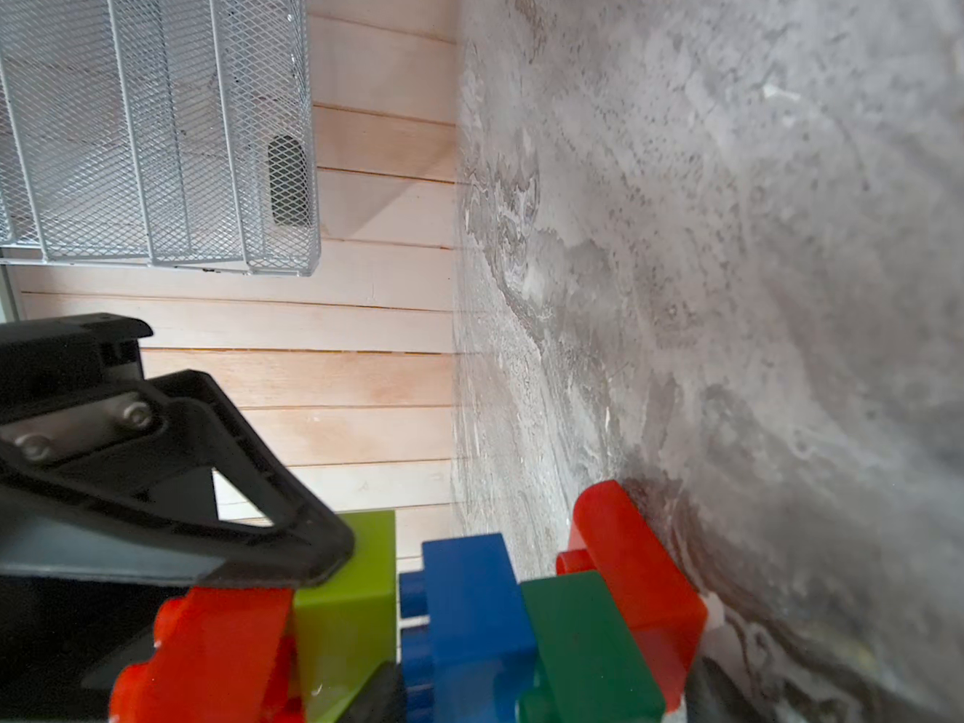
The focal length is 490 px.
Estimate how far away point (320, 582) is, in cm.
9.4
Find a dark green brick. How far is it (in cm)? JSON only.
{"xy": [591, 710], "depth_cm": 7.9}
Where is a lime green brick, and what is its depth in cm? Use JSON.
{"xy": [343, 612], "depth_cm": 9.2}
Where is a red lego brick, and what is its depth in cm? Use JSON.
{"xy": [208, 710], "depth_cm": 7.3}
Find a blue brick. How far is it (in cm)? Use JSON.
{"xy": [479, 637], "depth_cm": 8.8}
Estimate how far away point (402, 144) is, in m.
0.51
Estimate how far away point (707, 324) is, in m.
0.10
